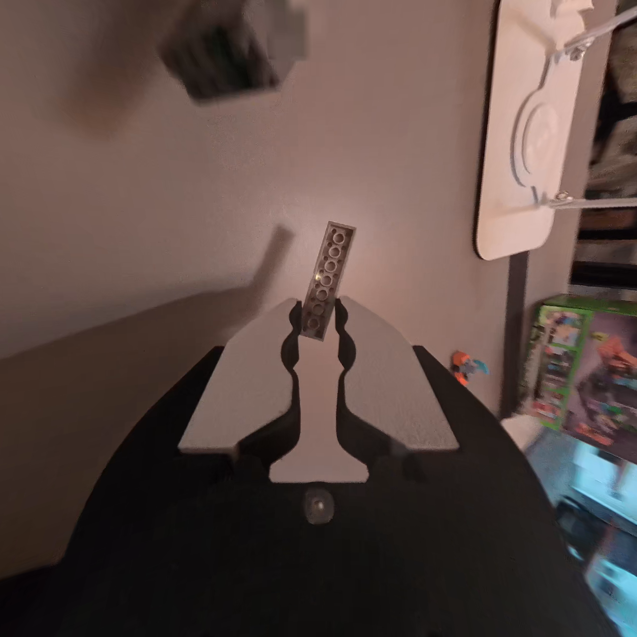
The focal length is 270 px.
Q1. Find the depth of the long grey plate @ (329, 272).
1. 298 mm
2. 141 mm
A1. 2

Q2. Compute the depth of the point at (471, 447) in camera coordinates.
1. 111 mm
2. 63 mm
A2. 2

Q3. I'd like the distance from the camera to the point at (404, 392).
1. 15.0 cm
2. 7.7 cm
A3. 2

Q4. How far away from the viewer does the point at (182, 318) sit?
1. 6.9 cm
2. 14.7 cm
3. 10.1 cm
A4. 2

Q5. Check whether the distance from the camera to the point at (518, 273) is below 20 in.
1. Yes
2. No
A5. 1

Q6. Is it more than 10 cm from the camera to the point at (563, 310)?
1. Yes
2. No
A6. 1

